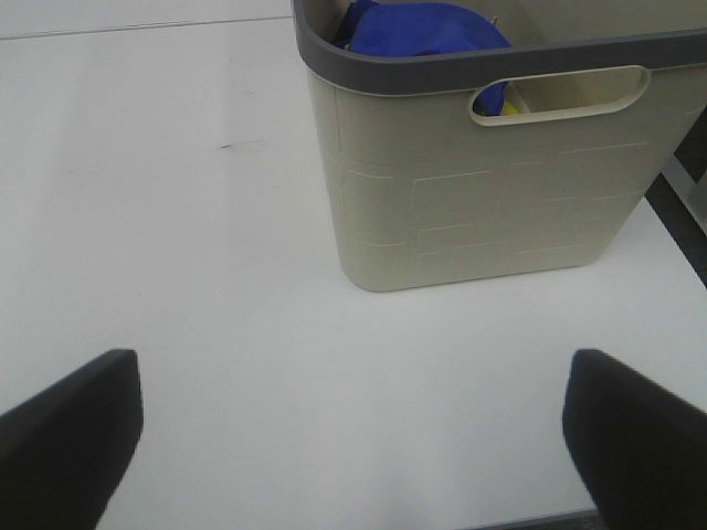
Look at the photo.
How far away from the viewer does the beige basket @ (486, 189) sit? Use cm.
34.8

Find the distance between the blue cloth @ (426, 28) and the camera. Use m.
0.495

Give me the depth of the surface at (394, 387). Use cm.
38.8

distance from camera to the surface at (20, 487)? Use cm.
7.7

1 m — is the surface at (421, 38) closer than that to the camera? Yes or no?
yes

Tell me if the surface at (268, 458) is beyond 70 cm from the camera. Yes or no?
no

